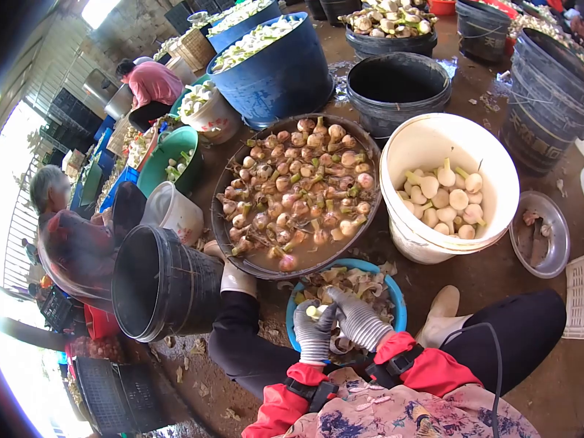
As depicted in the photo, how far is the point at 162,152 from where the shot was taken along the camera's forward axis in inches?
56.05

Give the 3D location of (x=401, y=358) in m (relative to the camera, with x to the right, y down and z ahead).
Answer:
(0.181, 0.241, 0.301)

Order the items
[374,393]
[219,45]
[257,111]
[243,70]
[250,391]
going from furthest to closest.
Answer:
[219,45] > [257,111] > [243,70] > [250,391] > [374,393]

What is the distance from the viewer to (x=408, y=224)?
1.221ft

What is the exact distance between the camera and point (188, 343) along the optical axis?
893mm

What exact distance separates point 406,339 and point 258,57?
3.220ft

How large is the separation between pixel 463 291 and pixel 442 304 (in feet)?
0.394

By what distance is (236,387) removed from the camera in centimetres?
72.3

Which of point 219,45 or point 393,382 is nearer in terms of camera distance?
point 393,382

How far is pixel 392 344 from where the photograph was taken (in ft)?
1.026

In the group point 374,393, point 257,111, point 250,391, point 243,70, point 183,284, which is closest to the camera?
point 374,393

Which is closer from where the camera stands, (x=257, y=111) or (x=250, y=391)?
(x=250, y=391)

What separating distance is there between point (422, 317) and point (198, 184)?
129.7cm

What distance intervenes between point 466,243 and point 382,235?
39.7cm

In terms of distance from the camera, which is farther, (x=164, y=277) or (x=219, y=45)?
(x=219, y=45)

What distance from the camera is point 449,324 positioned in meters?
0.403

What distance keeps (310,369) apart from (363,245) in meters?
0.484

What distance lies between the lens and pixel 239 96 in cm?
92.2

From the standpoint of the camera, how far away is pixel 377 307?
1.884 ft

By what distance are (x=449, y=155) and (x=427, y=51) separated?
1.473 feet

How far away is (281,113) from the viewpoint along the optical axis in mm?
1019

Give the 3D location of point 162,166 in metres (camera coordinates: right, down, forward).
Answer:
(-0.942, -0.374, 1.408)

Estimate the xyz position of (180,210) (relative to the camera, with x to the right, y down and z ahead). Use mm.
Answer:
(-507, -39, 936)
